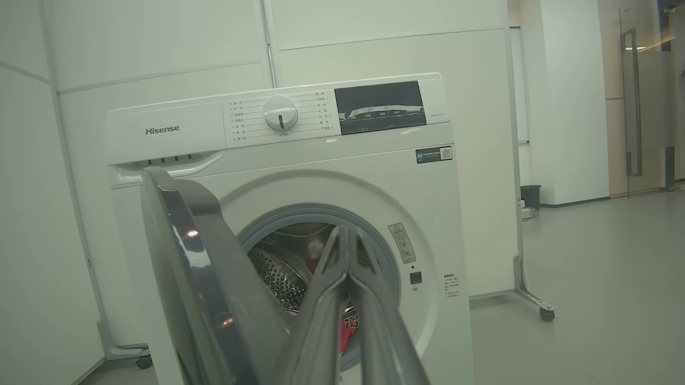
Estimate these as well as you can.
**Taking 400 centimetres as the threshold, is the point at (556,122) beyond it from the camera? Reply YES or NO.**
NO.

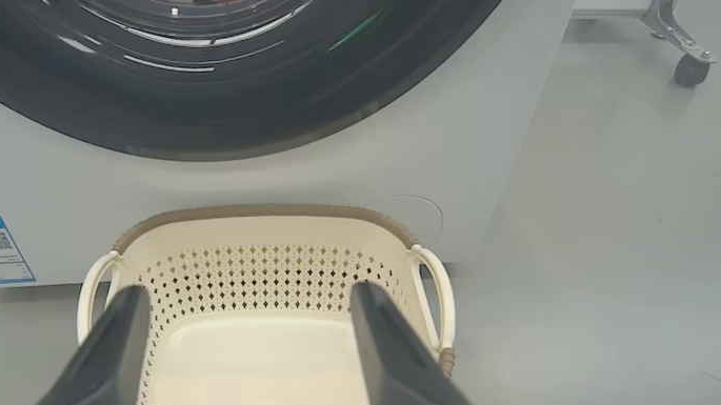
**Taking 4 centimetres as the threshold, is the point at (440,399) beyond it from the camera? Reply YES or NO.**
YES.

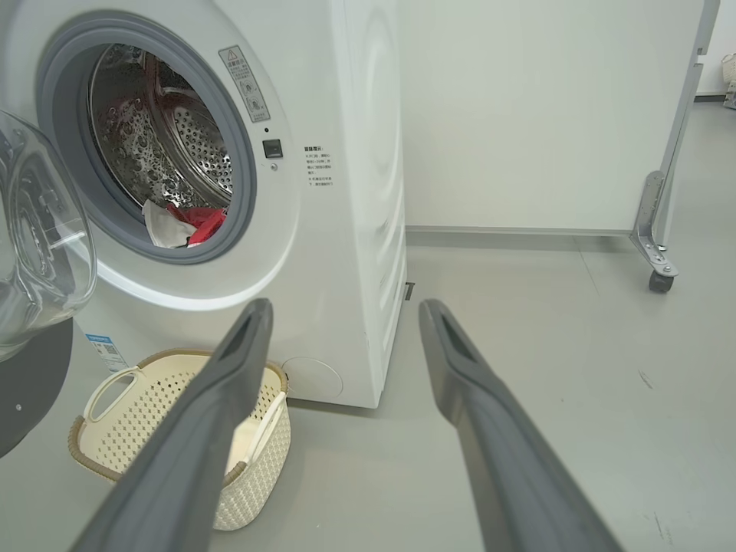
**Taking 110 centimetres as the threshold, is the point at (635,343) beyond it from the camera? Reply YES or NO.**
NO.

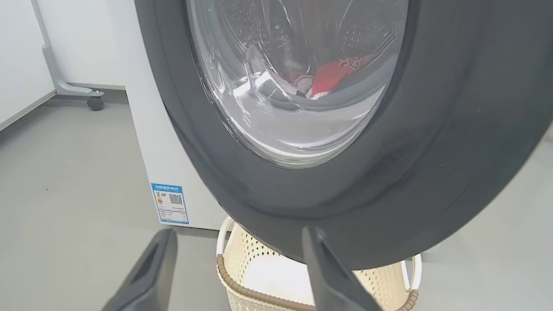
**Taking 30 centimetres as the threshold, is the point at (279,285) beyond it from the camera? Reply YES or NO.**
YES.

